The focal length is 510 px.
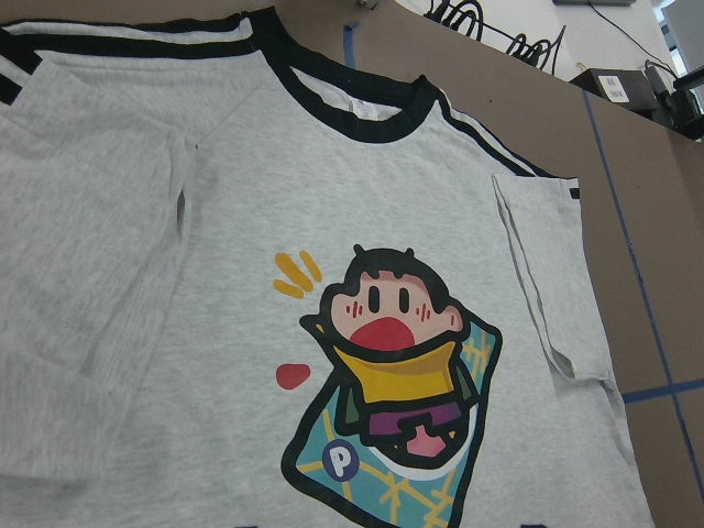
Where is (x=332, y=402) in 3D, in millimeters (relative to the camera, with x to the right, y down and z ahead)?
(-12, 84, 319)

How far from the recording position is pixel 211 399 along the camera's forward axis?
0.28 metres

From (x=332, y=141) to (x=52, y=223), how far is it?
202mm

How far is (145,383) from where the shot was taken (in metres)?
0.26

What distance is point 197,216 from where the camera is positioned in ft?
1.01

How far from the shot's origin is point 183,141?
0.32 metres

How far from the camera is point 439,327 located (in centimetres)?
39.2

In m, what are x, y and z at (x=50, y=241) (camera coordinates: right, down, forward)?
(-0.152, -0.013, 0.256)

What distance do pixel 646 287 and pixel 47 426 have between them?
62.5 centimetres

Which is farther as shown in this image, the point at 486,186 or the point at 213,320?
the point at 486,186

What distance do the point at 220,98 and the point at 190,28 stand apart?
53 millimetres

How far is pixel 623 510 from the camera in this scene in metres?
0.45

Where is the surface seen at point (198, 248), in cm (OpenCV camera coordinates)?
(-9.0, -1.1, 30.0)

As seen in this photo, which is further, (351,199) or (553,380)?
(553,380)

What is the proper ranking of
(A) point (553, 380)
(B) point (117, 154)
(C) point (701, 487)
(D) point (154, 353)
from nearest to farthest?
(D) point (154, 353) → (B) point (117, 154) → (A) point (553, 380) → (C) point (701, 487)

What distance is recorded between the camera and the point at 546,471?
41.0cm

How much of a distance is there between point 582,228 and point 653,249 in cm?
16.3

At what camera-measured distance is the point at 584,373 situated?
46.5cm

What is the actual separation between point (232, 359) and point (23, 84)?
18.6cm

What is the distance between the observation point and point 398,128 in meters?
0.44

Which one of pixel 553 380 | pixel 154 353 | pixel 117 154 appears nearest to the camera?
pixel 154 353

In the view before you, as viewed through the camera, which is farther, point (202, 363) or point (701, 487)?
point (701, 487)

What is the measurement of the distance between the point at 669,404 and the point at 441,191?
36.4 centimetres
